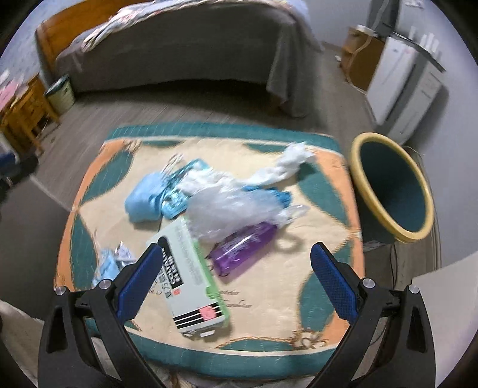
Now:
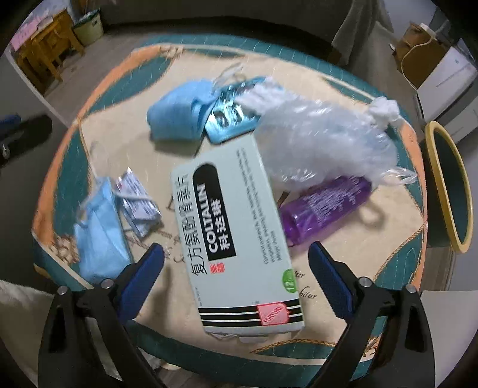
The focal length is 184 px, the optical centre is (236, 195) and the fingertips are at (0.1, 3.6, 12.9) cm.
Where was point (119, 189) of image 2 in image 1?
[117, 256]
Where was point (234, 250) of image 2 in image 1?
[182, 281]
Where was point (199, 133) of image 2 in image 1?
[158, 215]
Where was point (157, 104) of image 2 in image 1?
[129, 198]
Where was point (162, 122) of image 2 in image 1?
[134, 211]
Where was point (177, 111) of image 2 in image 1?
[141, 204]
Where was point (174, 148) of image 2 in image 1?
[146, 226]
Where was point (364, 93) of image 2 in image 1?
[280, 143]
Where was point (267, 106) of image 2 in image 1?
[197, 187]
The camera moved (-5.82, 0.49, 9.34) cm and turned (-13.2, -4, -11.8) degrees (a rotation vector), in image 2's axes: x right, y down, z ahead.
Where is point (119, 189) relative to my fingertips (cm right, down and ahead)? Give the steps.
Same point in image 1: (117, 256)
Lens distortion: too large to triangulate
Depth by eye ≈ 13.7 cm
Right of the camera ≈ -10.2 cm
Down from the camera ≈ -0.5 cm
From the fingertips = (right, down, depth) - fingertips = (-10.2, -0.5, 13.7) - (0.1, 3.6, 12.9) = (-10.3, -4.1, 0.8) cm
Between the fingers? no
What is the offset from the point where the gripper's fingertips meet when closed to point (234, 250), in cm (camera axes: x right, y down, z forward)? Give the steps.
Same point in image 1: (182, 281)
Lens distortion: too large to triangulate
Depth by eye ≈ 10.4 cm
Right of the camera = (x - centre x) · depth / focal length = (234 - 236) · 10.4 / 184 = -0.1 cm
Down from the camera = (y - centre y) · depth / focal length = (250 - 195) · 10.4 / 184 = 3.1 cm
From the fingertips = (right, down, depth) - fingertips = (-0.1, 3.1, 10.4) - (0.1, 3.6, 12.9) = (-0.2, -0.5, -2.5) cm
Between the fingers? maybe
